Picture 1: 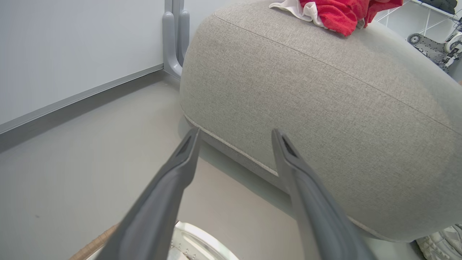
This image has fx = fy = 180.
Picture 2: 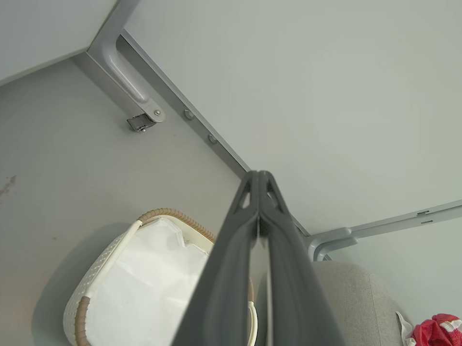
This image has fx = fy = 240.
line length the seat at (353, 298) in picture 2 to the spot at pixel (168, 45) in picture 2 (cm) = 74.3
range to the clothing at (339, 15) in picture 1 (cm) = 25.9
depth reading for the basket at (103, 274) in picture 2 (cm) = 30.2
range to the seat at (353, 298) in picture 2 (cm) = 52.2
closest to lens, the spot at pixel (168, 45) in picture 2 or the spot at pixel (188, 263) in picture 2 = spot at pixel (188, 263) in picture 2
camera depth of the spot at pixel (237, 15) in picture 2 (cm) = 48.8
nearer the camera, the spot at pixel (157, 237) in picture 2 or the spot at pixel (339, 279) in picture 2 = spot at pixel (157, 237) in picture 2
